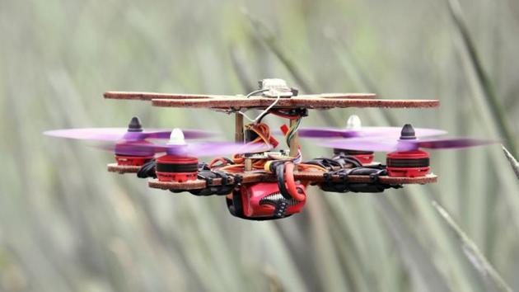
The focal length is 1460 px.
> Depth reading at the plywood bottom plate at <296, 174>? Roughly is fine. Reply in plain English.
Estimated at 0.94 m.
